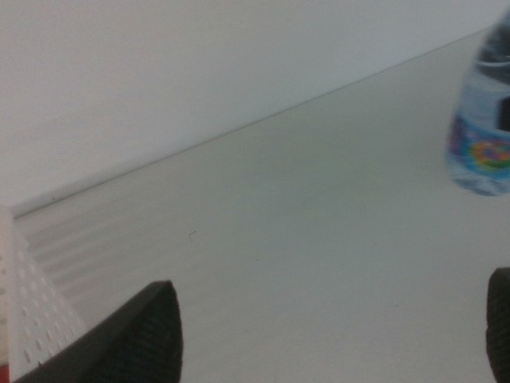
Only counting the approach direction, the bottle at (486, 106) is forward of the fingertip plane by 22.7 centimetres.
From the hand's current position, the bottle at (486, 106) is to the right.
